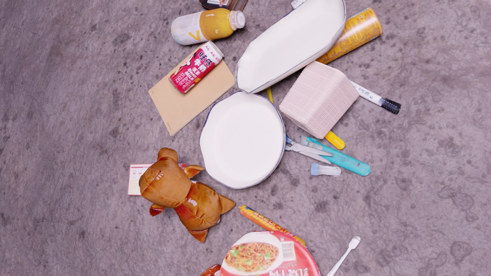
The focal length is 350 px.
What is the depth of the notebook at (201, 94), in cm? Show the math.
Endpoints: (159, 114), (223, 60)
Real span ≈ 20.5 cm
Span in the image = √((223 - 159)² + (114 - 60)²) = 84 px
Distance = focal length × real span / span in the image = 350 × 20.5 / 84 = 85.4 cm
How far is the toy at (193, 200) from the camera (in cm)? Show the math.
Endpoints: (146, 170), (218, 222)
Real span ≈ 18.8 cm
Span in the image = √((218 - 146)² + (222 - 170)²) = 89 px
Distance = focal length × real span / span in the image = 350 × 18.8 / 89 = 73.9 cm
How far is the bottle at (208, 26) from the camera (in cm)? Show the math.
Endpoints: (171, 33), (245, 18)
Real span ≈ 17.6 cm
Span in the image = √((245 - 171)² + (33 - 18)²) = 76 px
Distance = focal length × real span / span in the image = 350 × 17.6 / 76 = 81.1 cm
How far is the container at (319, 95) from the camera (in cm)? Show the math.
Endpoints: (340, 71), (295, 124)
Real span ≈ 13.1 cm
Span in the image = √((340 - 295)² + (124 - 71)²) = 70 px
Distance = focal length × real span / span in the image = 350 × 13.1 / 70 = 65.5 cm
